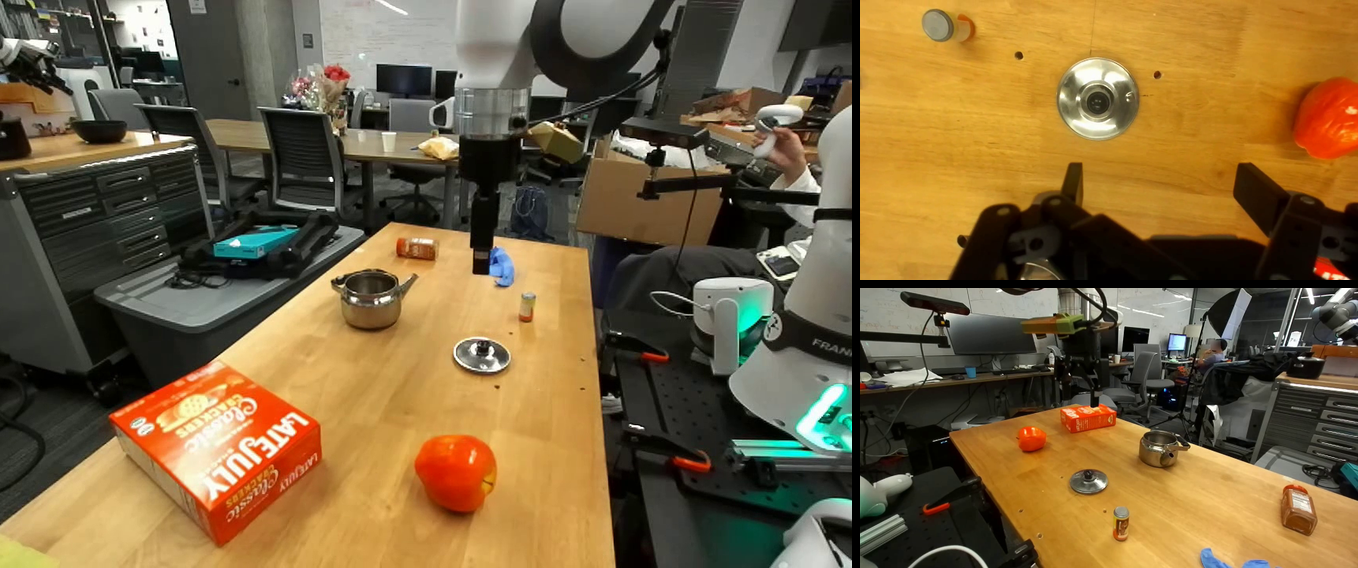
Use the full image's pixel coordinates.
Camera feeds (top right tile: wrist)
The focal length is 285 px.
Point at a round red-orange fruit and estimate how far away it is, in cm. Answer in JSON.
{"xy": [1329, 120], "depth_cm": 28.2}
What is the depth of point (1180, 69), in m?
0.323
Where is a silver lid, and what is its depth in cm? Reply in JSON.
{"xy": [1098, 102], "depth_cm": 30.8}
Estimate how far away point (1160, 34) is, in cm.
31.3
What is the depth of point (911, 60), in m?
0.322
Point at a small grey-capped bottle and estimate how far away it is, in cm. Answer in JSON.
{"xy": [943, 24], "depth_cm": 27.3}
